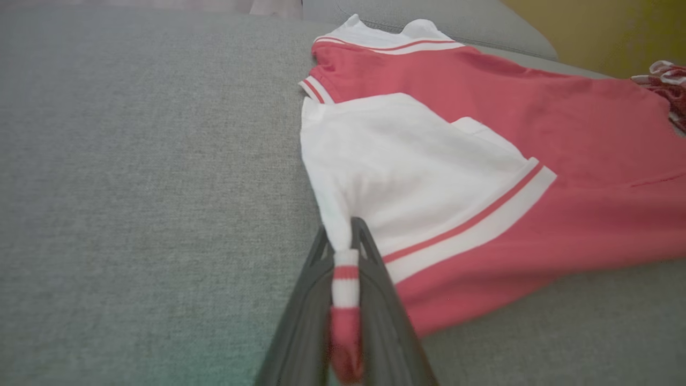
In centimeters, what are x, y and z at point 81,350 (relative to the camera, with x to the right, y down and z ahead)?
(-9.0, 5.1, 8.5)

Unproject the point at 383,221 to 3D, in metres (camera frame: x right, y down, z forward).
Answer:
(0.019, 0.008, 0.121)

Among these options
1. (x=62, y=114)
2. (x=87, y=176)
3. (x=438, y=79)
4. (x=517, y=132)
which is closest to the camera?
(x=87, y=176)

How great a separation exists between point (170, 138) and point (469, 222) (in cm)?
16.4

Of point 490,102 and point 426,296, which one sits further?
point 490,102

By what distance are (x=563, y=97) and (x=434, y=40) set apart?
13.6 cm

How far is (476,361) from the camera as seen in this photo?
10.6cm

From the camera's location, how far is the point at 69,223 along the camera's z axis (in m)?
0.107

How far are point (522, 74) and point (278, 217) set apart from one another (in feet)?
0.940

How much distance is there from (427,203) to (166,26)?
0.912 ft

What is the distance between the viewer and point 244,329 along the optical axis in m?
0.097

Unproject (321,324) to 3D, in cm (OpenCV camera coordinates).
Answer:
(-0.5, 3.0, 6.4)

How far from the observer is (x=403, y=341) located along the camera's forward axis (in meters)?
0.060

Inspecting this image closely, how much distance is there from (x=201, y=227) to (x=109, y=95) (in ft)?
0.396

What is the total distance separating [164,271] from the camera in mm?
103

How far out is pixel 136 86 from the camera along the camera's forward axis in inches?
6.48

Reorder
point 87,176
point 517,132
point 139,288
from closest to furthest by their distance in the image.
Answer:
point 139,288 → point 87,176 → point 517,132

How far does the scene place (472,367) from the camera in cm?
10.5

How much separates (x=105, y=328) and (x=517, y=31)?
76.8 centimetres

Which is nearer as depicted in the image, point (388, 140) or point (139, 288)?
point (139, 288)

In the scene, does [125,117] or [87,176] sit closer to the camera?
[87,176]

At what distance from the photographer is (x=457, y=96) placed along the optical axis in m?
0.205

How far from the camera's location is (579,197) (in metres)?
0.146
